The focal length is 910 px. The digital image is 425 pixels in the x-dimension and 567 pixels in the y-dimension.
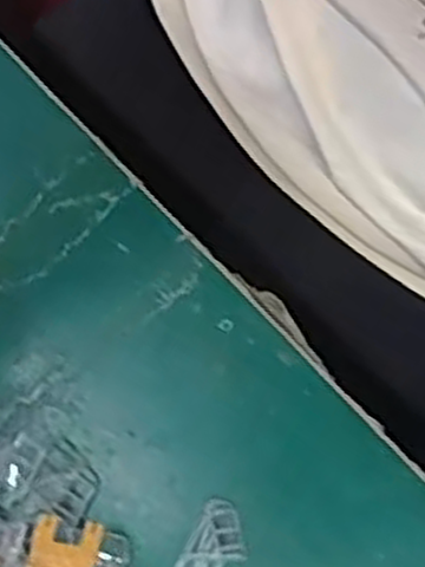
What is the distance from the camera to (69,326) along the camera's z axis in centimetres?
40.4

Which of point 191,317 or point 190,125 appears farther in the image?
point 190,125

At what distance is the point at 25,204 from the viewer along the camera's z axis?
420 mm

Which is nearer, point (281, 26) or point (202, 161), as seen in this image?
point (281, 26)

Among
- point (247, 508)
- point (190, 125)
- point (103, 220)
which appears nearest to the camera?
point (247, 508)

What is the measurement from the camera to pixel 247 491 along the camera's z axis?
0.37m

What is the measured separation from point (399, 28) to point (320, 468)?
198 mm

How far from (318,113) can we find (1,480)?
232 mm

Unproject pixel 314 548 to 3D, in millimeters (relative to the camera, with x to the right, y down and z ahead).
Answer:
(42, 108, 362)

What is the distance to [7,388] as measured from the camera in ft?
1.31

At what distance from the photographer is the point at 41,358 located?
402 mm

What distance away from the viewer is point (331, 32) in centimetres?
42.8

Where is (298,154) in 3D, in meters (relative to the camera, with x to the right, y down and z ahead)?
(0.046, -0.069, 0.489)

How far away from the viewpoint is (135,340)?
1.306 feet

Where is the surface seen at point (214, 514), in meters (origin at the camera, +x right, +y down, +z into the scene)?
(0.001, 0.096, 0.370)

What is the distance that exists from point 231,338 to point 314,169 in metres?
0.14

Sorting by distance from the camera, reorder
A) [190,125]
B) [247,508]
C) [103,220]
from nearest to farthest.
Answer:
1. [247,508]
2. [103,220]
3. [190,125]

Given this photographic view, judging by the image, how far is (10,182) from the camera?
1.383ft

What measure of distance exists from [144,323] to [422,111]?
0.541 feet

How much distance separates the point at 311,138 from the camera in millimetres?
477

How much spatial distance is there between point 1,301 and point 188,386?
9.2 cm

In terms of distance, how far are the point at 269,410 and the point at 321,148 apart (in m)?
0.16
